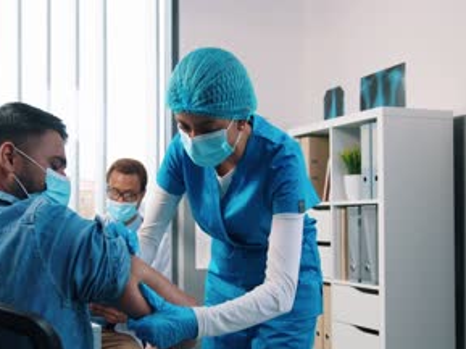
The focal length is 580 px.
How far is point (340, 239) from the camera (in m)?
2.389
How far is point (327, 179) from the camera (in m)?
2.520
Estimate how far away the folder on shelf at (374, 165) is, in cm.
221.7
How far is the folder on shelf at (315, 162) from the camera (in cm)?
262.9
